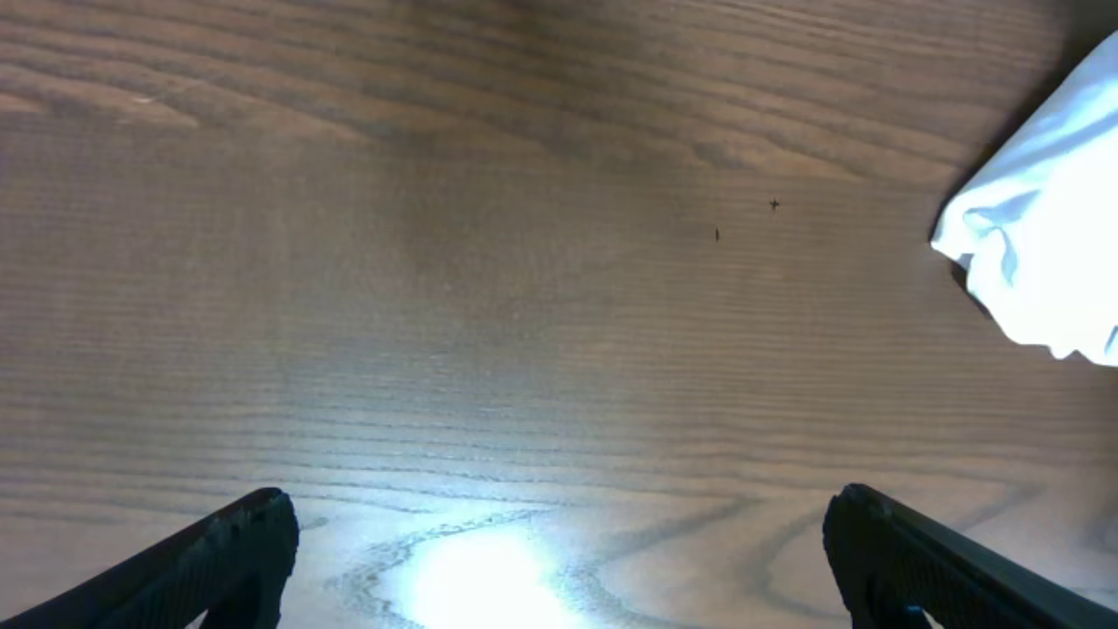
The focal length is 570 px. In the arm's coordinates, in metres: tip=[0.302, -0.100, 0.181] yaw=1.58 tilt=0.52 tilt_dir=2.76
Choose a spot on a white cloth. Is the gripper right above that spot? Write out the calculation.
White cloth: at (1026, 229)
Where the gripper would land: (479, 390)
Error right in the image ≈ 0.315 m
Error up in the image ≈ 0.092 m
Image right, in the arm's axes = (cos(yaw), sin(yaw)) = (cos(1.58), sin(1.58)) = (-0.009, 1.000)
Image up, in the arm's axes = (-sin(yaw), cos(yaw)) = (-1.000, -0.009)
Move = error right × image right + error up × image up = 0.315 × (-0.009, 1.000) + 0.092 × (-1.000, -0.009) = (-0.095, 0.314) m
Target = tip + move = (0.302, -0.100) + (-0.095, 0.314) = (0.207, 0.214) m
Length of the move = √((-0.095)² + 0.314²) = 0.328 m
Lined up (within 0.02 m)? 0.328 ≥ 0.02, so no
